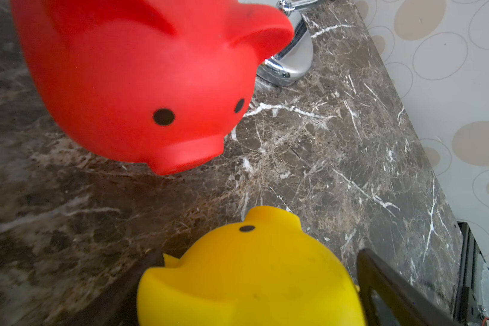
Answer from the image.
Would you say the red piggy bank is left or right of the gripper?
left
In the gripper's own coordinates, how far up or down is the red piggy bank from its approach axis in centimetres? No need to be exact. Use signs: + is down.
-9
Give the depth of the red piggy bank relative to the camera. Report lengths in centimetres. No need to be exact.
6
